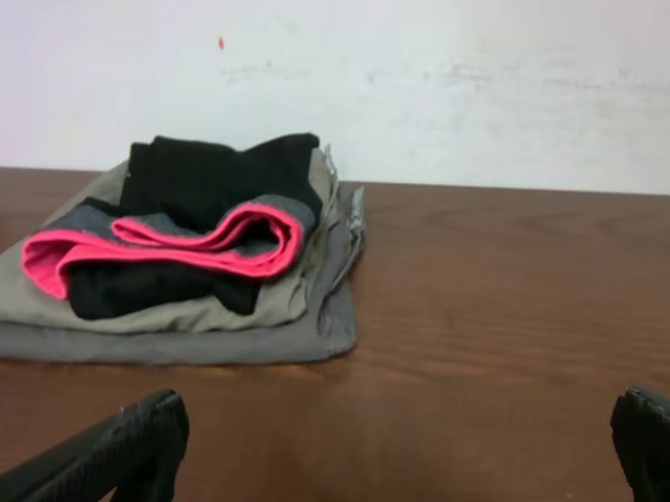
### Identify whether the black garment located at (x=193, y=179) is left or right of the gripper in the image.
Left

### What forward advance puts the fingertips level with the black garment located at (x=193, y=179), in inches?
12.3 in

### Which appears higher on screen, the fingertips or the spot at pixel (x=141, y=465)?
The fingertips

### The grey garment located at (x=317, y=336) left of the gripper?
Yep

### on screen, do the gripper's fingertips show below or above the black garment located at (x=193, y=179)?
Below

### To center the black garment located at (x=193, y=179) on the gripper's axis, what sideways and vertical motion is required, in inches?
Left: 7.3 in and down: 1.8 in

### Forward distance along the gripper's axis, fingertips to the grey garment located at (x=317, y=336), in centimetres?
18.6 cm

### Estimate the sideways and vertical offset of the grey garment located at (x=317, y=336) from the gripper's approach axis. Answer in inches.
Left: 2.4 in and down: 4.7 in

